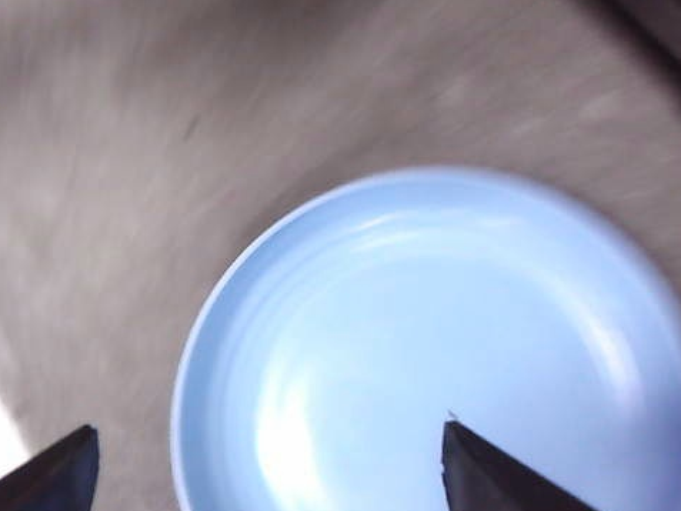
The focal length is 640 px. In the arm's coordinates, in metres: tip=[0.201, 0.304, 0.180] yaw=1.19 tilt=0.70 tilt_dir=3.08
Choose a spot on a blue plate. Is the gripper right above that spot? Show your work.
Blue plate: pixel (444, 393)
Spot straight below the gripper: (363, 466)
Offset right in the image ≈ 0.034 m
Offset up in the image ≈ 0.029 m
Image right, in the arm's axes = (cos(yaw), sin(yaw)) = (cos(1.19), sin(1.19)) = (0.372, 0.928)
Image up, in the arm's axes = (-sin(yaw), cos(yaw)) = (-0.928, 0.372)
Move = offset right × image right + offset up × image up = 0.034 × (0.372, 0.928) + 0.029 × (-0.928, 0.372) = (-0.014, 0.042) m
New position = tip + move = (0.201, 0.304) + (-0.014, 0.042) = (0.187, 0.346) m
Distance to move = √((-0.014)² + 0.042²) = 0.044 m
Lined up (within 0.02 m)? 0.044 ≥ 0.02, so no
